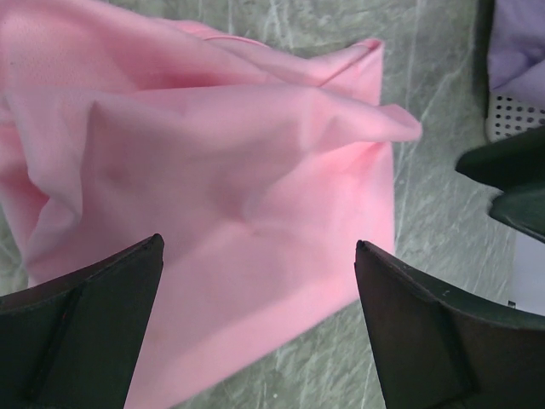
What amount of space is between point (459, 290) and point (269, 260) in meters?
0.131

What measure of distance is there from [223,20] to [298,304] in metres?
0.184

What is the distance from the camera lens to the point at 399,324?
0.321 feet

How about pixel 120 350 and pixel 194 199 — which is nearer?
pixel 120 350

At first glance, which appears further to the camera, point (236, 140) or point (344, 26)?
point (344, 26)

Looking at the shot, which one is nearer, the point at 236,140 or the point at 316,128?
the point at 236,140

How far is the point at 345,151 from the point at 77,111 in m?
0.163

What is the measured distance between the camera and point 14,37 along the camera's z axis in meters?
0.117

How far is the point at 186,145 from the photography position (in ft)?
0.472

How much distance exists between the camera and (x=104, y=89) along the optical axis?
5.55 inches

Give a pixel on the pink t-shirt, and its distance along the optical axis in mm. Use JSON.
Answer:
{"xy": [230, 196], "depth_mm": 178}

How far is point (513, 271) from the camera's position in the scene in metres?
0.670

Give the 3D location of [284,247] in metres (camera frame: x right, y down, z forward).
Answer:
(0.009, 0.026, 0.215)

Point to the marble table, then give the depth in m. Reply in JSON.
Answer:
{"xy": [434, 51], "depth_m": 0.333}

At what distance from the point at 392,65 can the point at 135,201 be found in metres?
0.253

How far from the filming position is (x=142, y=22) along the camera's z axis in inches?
5.44

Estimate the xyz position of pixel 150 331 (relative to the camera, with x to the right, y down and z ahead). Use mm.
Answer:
(-61, 63, 168)

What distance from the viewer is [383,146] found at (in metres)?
0.251

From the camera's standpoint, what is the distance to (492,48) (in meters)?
0.366
